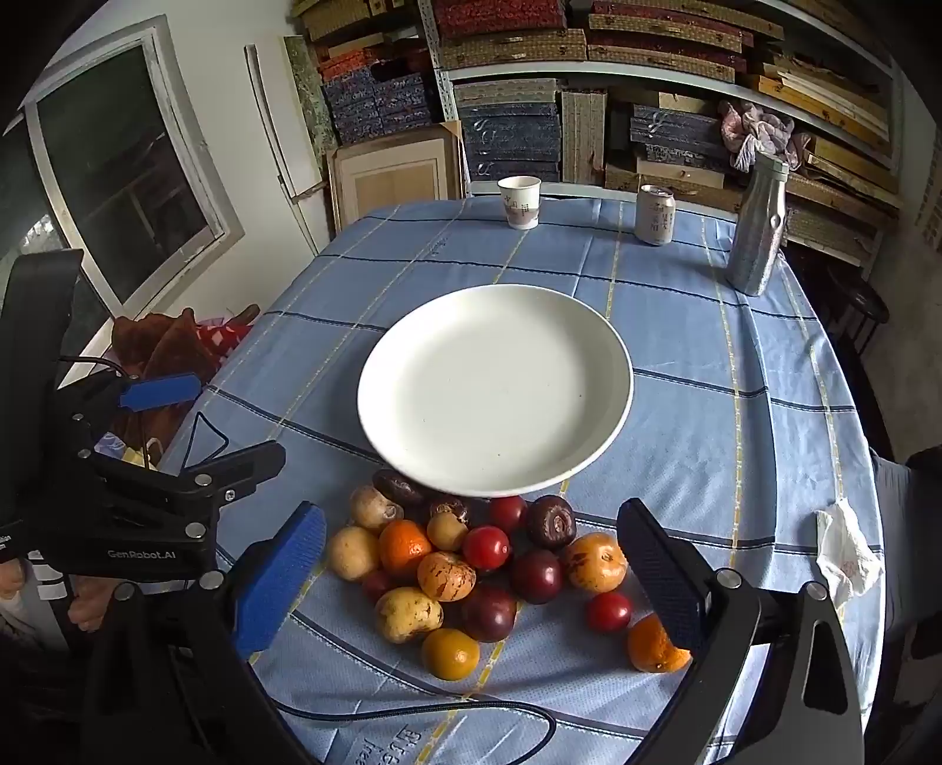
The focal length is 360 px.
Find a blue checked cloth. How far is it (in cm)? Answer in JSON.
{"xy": [730, 445], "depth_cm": 27.8}
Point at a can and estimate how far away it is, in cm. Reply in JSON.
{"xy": [655, 208], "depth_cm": 45.0}
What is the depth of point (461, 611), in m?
0.21
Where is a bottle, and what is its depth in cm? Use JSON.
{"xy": [760, 226], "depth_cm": 32.9}
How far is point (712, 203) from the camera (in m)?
1.01
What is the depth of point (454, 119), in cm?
113.1
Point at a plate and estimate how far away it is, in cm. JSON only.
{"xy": [498, 389], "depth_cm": 35.3}
